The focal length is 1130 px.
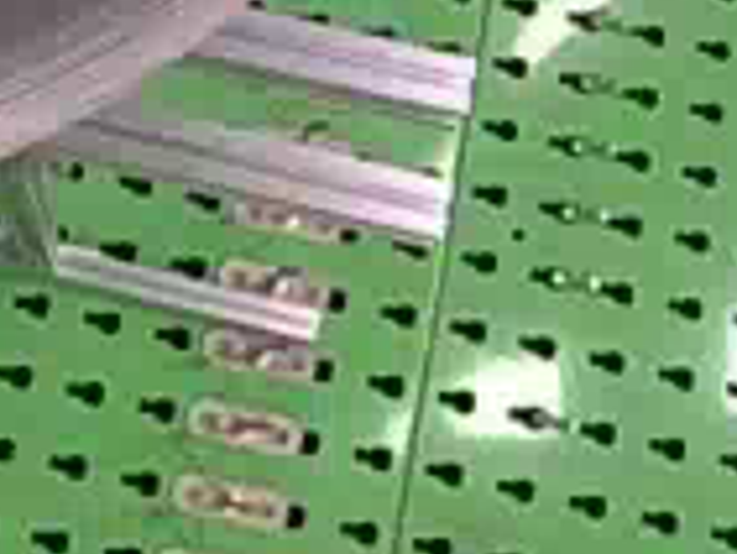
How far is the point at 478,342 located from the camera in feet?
2.698

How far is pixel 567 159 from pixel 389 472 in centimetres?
26.4

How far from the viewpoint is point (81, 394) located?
0.771 m

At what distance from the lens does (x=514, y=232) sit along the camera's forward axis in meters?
0.842

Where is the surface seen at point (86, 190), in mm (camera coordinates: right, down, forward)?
(-200, -61, 780)

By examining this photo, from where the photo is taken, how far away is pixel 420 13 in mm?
855

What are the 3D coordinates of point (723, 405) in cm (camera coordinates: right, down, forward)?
(24.2, 8.8, 85.3)

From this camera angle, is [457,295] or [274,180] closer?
[274,180]

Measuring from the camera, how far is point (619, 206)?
0.861 meters

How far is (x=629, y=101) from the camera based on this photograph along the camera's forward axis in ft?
2.893

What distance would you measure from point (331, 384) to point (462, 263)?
0.421 ft

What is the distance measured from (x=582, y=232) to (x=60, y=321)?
37.9cm

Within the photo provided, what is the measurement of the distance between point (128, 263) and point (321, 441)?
0.179m

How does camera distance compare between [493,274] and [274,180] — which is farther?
[493,274]

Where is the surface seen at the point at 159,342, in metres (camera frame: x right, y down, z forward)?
(-0.146, 0.045, 0.776)

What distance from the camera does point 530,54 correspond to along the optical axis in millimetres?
867

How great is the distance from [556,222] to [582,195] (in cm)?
2.9

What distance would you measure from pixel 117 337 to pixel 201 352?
5.9cm

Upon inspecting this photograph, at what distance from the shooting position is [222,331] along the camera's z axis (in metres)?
0.785

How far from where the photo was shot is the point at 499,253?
2.745 feet
